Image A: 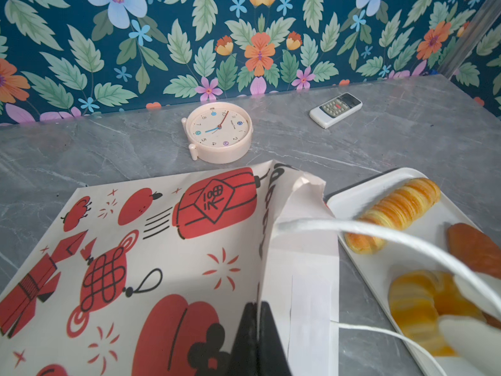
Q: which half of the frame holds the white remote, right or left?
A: right
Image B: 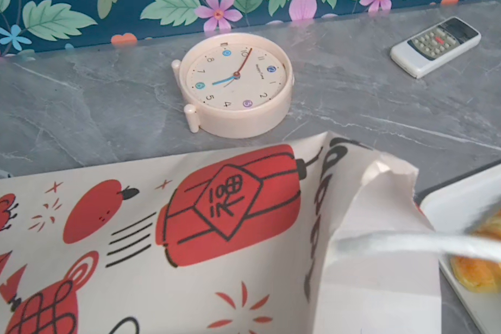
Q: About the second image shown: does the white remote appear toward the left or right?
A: right
